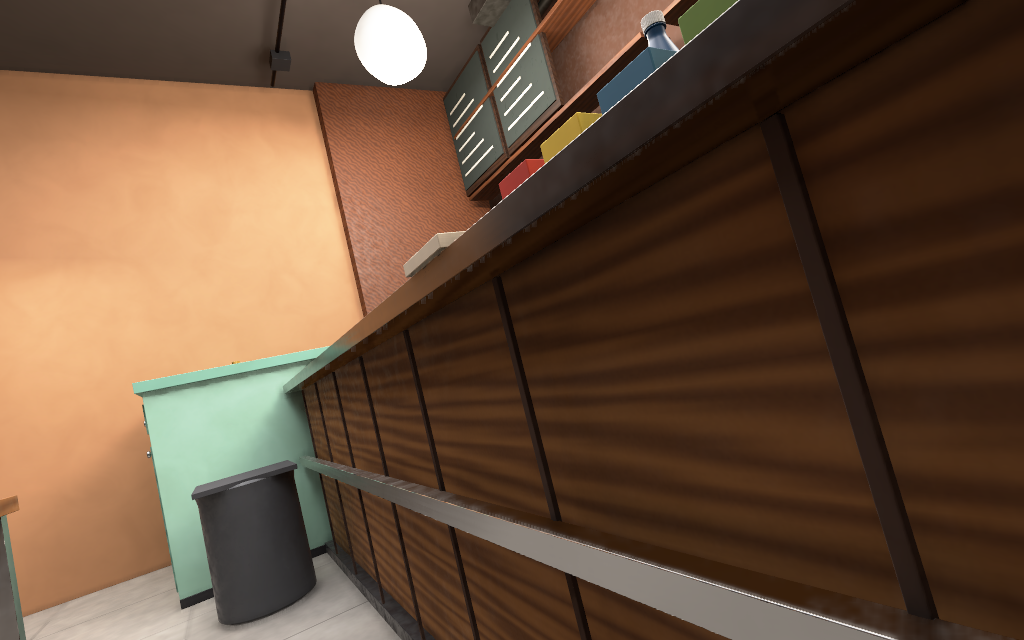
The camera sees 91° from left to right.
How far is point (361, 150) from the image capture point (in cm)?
497.6

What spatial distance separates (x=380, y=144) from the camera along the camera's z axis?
16.696 feet

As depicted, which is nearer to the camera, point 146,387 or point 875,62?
point 875,62

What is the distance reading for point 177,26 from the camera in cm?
383.8

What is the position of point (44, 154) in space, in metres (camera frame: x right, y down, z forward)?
(-3.594, -1.272, 3.859)

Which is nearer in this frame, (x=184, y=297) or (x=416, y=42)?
(x=416, y=42)

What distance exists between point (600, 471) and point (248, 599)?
2258 mm

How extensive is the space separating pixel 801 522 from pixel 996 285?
0.868ft

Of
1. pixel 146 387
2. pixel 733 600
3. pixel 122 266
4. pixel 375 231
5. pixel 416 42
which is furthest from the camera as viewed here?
pixel 375 231

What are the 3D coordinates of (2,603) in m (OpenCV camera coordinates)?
(-1.543, 0.859, 1.520)

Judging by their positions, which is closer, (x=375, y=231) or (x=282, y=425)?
(x=282, y=425)

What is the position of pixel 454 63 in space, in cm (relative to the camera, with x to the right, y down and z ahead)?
(-58.9, -262.6, 514.0)

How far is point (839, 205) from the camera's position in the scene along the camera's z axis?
40.6 centimetres

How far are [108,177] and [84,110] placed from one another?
57.8 centimetres

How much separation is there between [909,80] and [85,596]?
16.185 ft

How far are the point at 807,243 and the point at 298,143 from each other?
5267 millimetres

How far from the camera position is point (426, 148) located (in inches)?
210.27

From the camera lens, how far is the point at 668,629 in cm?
66.2

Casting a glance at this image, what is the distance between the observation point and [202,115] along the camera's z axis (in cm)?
446.4

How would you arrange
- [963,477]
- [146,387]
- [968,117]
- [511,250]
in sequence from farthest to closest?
[146,387]
[511,250]
[963,477]
[968,117]

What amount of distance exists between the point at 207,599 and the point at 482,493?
8.384 feet

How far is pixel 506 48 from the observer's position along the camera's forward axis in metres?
4.371

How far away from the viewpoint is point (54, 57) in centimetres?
383.9
